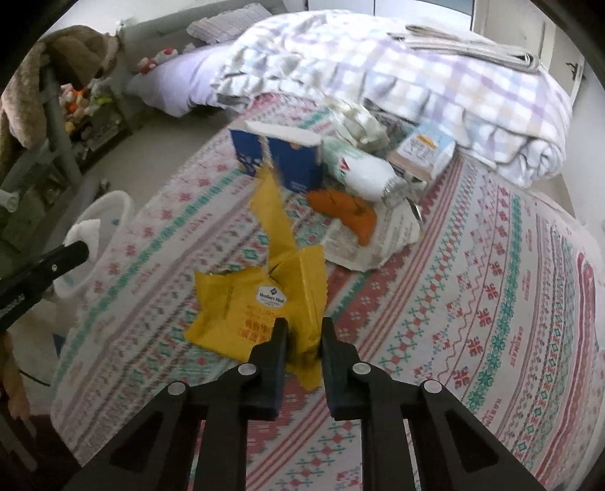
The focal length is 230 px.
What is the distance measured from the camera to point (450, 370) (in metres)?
0.133

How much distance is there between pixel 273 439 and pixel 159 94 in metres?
1.312

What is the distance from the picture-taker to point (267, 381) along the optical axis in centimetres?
7.4

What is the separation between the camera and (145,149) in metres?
0.903

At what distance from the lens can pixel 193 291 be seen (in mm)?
172

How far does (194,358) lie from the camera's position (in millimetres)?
146

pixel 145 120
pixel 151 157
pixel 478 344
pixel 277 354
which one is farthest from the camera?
pixel 145 120

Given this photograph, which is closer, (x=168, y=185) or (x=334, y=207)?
(x=334, y=207)

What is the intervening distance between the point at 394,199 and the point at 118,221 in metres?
0.424

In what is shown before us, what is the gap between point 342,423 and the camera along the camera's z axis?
123mm

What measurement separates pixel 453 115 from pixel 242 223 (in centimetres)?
27.5

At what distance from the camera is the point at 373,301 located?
6.42 inches

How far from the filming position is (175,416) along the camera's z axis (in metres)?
0.051

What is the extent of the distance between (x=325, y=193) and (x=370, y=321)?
11.1cm

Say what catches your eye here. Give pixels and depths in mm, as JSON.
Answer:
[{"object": "white bottle", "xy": [362, 174], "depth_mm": 167}, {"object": "blue box", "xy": [280, 159], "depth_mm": 191}, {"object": "checked quilt", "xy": [416, 83], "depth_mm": 196}, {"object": "orange wrapper", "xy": [348, 215], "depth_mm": 172}, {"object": "yellow wrapper", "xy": [249, 302], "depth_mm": 151}]

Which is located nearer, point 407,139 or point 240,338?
point 240,338

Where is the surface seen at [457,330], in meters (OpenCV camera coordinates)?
(0.118, 0.050, 0.147)

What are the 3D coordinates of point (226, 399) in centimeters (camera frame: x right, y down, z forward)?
(-2.5, 4.2, 6.2)
